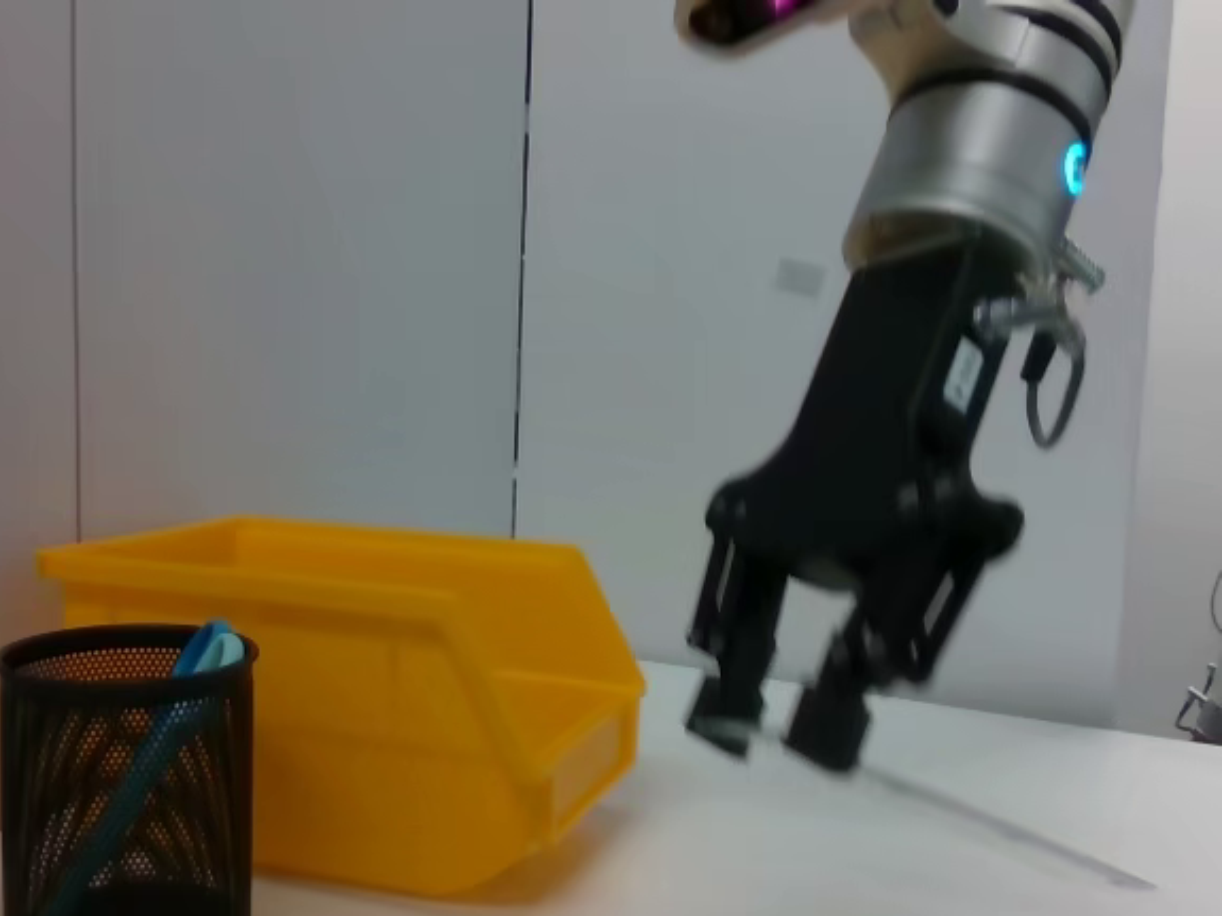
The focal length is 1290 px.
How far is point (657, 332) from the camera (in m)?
0.883
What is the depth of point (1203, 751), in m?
0.729
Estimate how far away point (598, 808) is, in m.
0.601
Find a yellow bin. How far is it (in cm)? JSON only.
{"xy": [449, 689], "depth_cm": 46.6}
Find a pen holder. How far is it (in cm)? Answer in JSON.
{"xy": [128, 759], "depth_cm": 39.9}
